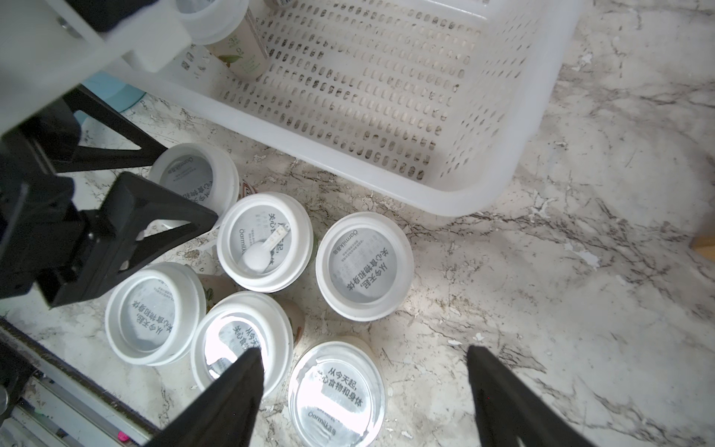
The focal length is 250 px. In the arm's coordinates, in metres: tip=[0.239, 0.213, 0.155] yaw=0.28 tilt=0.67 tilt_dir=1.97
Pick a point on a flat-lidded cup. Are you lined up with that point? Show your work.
Flat-lidded cup: pixel (336, 394)
Where the gripper would land if lowered straight down: (371, 326)
Offset right in the image ≈ -0.026 m
Offset up in the image ≈ -0.047 m
Image right, in the arm's axes = (cos(yaw), sin(yaw)) = (cos(0.28), sin(0.28)) = (0.961, 0.276)
Image up, in the arm's axes = (-sin(yaw), cos(yaw)) = (-0.276, 0.961)
Move = offset right × image right + offset up × image up = -0.026 × (0.961, 0.276) + (-0.047) × (-0.276, 0.961) = (-0.012, -0.052) m
Goal = tip + move = (0.239, 0.213) + (-0.012, -0.052) = (0.227, 0.161) m
Length of the move = √((-0.012)² + (-0.052)²) = 0.053 m
Lined up (within 0.02 m)? 0.053 ≥ 0.02, so no
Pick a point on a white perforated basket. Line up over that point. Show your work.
White perforated basket: pixel (502, 154)
Where the gripper would land if lowered straight down: (371, 326)
Offset right in the image ≈ 0.079 m
Offset up in the image ≈ 0.096 m
Image right, in the arm's axes = (cos(yaw), sin(yaw)) = (cos(0.28), sin(0.28)) = (0.961, 0.276)
Image up, in the arm's axes = (-sin(yaw), cos(yaw)) = (-0.276, 0.961)
Move = offset right × image right + offset up × image up = 0.079 × (0.961, 0.276) + 0.096 × (-0.276, 0.961) = (0.049, 0.114) m
Goal = tip + move = (0.239, 0.213) + (0.049, 0.114) = (0.288, 0.327) m
Length of the move = √(0.049² + 0.114²) = 0.124 m
Lined up before the move (within 0.02 m)? 0.124 ≥ 0.02, so no
